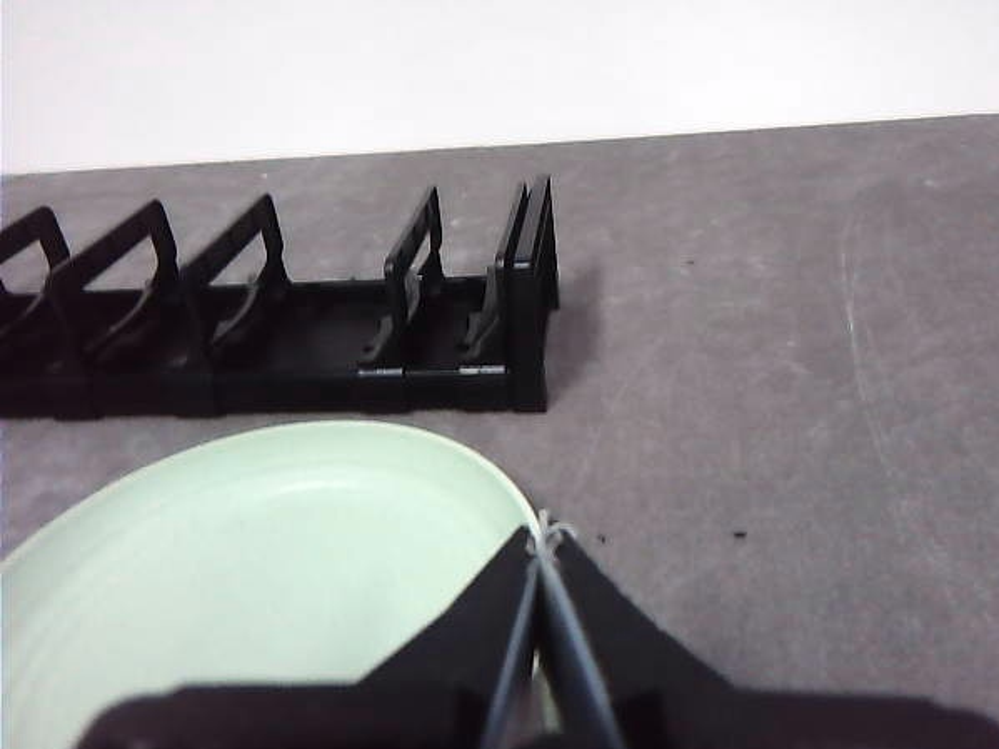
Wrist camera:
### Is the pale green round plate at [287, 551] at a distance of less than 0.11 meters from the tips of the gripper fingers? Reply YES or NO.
NO

